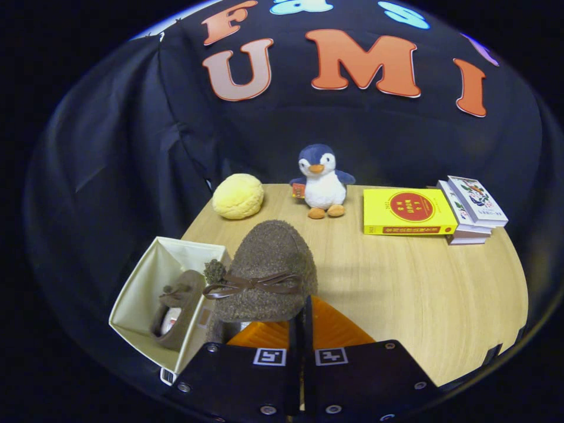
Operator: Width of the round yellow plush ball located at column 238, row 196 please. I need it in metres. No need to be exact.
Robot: Approximately 0.16 metres
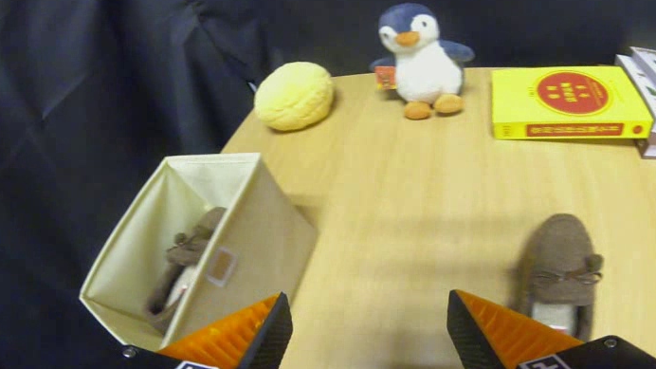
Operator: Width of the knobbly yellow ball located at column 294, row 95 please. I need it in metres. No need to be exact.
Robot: Approximately 0.16 metres
